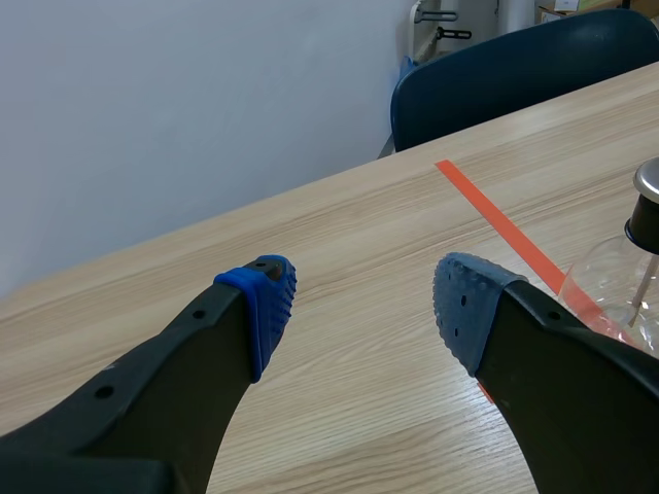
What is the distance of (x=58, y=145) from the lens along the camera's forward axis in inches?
24.72

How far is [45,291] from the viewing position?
56.1cm

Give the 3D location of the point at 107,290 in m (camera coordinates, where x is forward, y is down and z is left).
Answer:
(0.526, 0.046, 0.294)

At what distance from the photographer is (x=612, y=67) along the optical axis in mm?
617

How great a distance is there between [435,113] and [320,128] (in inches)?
29.23

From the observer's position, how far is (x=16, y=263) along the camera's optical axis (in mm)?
589

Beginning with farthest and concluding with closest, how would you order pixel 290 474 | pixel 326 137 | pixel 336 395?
pixel 326 137 → pixel 336 395 → pixel 290 474

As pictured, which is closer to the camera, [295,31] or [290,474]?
[290,474]

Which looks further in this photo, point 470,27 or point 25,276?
point 470,27

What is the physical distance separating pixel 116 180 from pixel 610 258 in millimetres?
743

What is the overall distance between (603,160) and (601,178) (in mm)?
37

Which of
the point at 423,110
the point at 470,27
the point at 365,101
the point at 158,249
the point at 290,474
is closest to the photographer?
the point at 290,474

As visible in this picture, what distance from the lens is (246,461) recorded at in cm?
31.4

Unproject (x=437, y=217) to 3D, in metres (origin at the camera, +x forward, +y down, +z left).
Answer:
(0.469, -0.044, -0.121)

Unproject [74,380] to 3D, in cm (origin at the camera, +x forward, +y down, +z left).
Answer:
(42.3, 13.2, 27.2)

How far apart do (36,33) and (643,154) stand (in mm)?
839

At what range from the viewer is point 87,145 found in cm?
66.9

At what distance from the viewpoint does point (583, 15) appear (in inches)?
24.81

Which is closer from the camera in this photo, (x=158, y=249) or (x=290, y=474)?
(x=290, y=474)

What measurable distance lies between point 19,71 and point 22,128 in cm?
8.0

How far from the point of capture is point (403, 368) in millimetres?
341

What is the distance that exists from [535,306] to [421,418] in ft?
0.778

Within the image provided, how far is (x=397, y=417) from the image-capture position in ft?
1.020
